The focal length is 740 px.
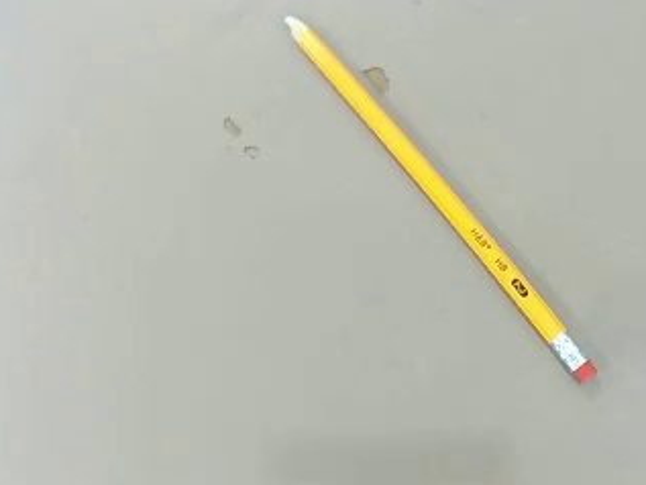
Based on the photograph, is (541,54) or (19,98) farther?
(19,98)

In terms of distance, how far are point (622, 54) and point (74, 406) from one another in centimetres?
24.8

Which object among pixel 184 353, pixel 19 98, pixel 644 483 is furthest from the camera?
pixel 19 98

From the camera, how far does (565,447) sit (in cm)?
22.5

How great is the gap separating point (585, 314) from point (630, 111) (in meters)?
0.077

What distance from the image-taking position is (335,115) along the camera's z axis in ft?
0.903

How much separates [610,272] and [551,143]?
0.050 m

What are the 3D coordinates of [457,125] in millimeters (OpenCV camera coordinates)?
(48, -43, 262)

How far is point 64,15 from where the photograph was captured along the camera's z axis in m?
0.326

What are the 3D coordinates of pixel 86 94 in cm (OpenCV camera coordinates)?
(-10.4, -6.6, 31.0)

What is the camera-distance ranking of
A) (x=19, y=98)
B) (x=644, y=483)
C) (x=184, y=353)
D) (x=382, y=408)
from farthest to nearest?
(x=19, y=98) → (x=184, y=353) → (x=382, y=408) → (x=644, y=483)

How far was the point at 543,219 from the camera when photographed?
0.246 metres

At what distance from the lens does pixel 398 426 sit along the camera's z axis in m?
0.241

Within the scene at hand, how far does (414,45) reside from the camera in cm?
27.4

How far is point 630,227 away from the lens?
237 mm

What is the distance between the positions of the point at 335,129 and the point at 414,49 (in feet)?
0.141

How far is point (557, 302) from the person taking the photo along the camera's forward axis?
237 mm

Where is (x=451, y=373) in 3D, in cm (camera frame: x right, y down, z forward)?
(4.3, 4.4, 24.1)

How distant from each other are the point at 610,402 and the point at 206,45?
8.23 inches

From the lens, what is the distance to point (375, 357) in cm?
24.9

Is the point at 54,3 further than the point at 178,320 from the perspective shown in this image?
Yes

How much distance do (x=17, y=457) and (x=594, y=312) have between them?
0.231m

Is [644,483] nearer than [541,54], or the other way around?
[644,483]
